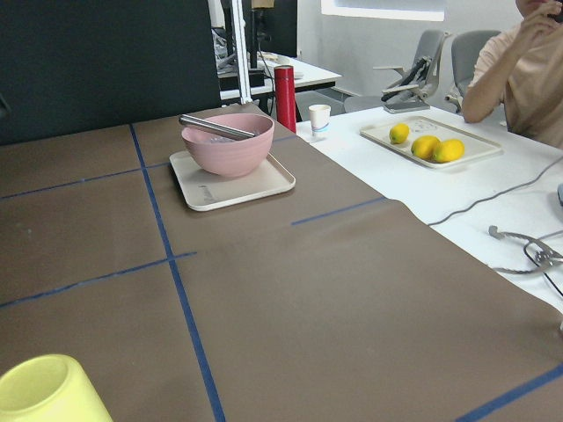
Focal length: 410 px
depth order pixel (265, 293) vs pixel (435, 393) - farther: pixel (265, 293)
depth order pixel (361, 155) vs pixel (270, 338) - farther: pixel (361, 155)
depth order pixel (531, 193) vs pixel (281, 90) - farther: pixel (281, 90)
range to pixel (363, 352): 0.454m
